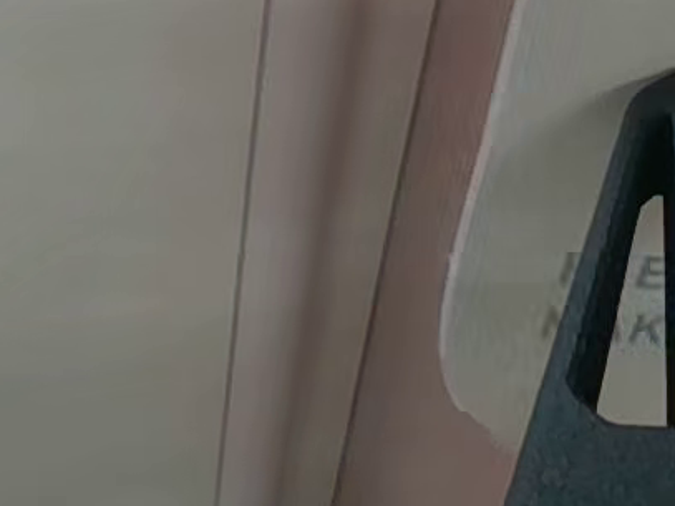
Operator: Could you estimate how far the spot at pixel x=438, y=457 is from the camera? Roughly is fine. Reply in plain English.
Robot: The spot at pixel x=438, y=457 has a depth from the camera of 28 inches.
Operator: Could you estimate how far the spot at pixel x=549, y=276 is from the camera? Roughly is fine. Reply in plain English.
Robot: The spot at pixel x=549, y=276 has a depth from the camera of 5 inches.
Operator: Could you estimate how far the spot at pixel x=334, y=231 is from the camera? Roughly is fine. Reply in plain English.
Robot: The spot at pixel x=334, y=231 has a depth from the camera of 28 inches.
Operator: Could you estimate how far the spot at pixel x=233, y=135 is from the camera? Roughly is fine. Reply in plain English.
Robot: The spot at pixel x=233, y=135 has a depth from the camera of 23 inches.
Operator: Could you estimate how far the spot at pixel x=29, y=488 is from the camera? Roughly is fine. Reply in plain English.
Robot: The spot at pixel x=29, y=488 has a depth from the camera of 28 inches.
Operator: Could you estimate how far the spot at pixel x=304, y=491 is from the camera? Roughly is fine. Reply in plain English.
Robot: The spot at pixel x=304, y=491 has a depth from the camera of 35 inches.
